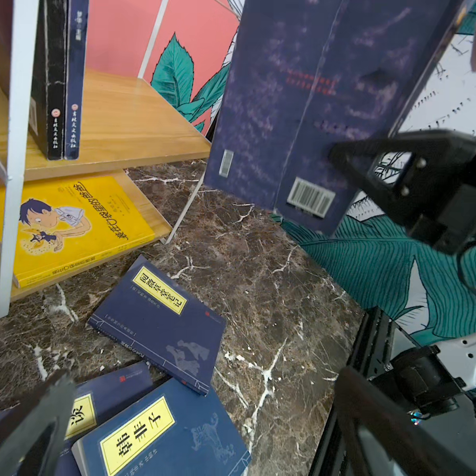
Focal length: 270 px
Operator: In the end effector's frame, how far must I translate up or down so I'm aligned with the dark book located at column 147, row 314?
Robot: In the gripper's own frame, the vertical correction needed to align with the dark book located at column 147, row 314 is 20.1 cm down.
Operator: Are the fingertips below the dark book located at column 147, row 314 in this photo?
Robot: Yep.
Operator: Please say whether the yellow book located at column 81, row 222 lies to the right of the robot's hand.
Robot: nope
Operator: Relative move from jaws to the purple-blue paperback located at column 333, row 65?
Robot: 10.7 cm right, 10.2 cm up and 18.0 cm forward to get there.
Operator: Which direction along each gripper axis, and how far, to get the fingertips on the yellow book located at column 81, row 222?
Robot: The hand-frame displacement from the fingertips to the yellow book located at column 81, row 222 is 18.0 cm left, 8.6 cm down and 31.2 cm forward.
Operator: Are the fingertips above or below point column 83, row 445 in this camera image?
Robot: The fingertips appear above point column 83, row 445 in the camera image.
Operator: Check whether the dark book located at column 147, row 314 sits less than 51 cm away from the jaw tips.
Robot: yep
